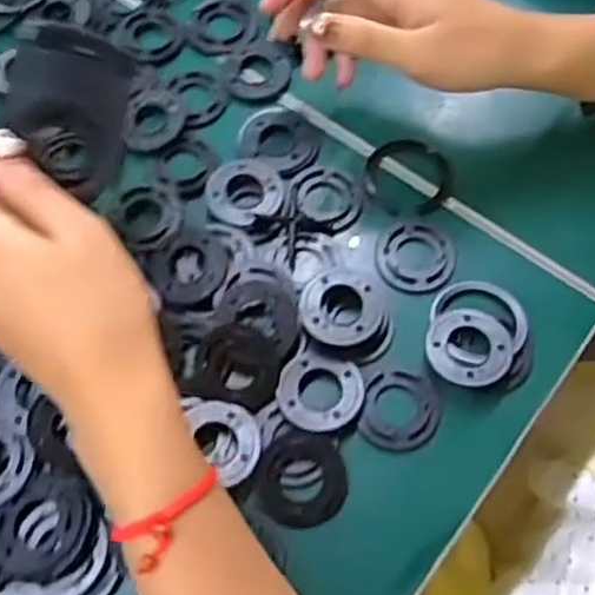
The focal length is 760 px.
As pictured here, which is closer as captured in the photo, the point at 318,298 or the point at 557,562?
the point at 318,298

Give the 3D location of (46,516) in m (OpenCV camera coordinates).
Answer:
(-0.119, 0.103, 0.372)

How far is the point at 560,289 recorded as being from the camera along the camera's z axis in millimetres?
423

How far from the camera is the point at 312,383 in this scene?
15.70 inches

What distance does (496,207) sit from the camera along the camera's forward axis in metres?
0.477

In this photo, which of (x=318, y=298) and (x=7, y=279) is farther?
(x=318, y=298)

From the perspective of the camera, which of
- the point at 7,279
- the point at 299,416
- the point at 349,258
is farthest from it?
the point at 349,258

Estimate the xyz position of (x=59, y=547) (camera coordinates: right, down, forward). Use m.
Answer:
(-0.110, 0.115, 0.364)

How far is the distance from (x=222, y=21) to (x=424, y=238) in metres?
0.208

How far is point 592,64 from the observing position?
0.393 metres

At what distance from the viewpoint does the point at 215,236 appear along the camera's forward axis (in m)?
0.429

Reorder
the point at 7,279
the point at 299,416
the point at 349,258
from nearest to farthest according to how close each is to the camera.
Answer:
1. the point at 7,279
2. the point at 299,416
3. the point at 349,258

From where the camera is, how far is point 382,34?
0.371 m

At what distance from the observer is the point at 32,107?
0.345 meters

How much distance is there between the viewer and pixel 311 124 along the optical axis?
0.467 meters

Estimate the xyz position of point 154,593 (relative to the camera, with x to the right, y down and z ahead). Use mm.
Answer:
(-56, 115, 309)

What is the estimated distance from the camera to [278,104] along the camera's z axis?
47.4 cm

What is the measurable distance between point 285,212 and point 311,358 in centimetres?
9.1

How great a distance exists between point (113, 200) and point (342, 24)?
167 millimetres

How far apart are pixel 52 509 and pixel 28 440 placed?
0.117 feet

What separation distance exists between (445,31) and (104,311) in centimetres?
21.4

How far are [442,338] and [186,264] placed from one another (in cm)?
14.6
